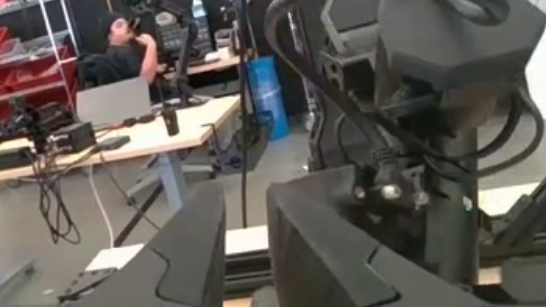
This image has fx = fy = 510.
The table at x=186, y=130 or pixel x=440, y=158: which one is nearer the camera?

Pixel x=440, y=158

is pixel x=222, y=8 further away than 650 cm from cam

No

What's the camera's distance to pixel x=361, y=234? Use centimetres.

8 cm

Give me the depth of pixel x=493, y=83. Use centimetres.

23 cm

